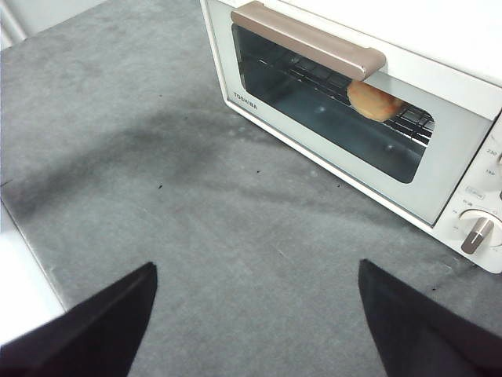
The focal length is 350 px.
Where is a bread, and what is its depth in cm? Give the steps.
Position in the image: (372, 102)
Endpoints: (347, 92), (395, 113)
Size in the image = √((395 − 347)² + (113 − 92)²) = 52 px
True size ≈ 4.9 cm
Depth = focal length × true size / size in the image = 350 × 4.9 / 52 = 33.0 cm
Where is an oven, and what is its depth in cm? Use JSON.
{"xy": [272, 68], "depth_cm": 45.3}
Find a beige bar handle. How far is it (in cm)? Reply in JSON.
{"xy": [356, 62], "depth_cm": 23.8}
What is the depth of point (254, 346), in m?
0.322
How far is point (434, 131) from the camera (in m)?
0.262
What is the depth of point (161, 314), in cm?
34.6
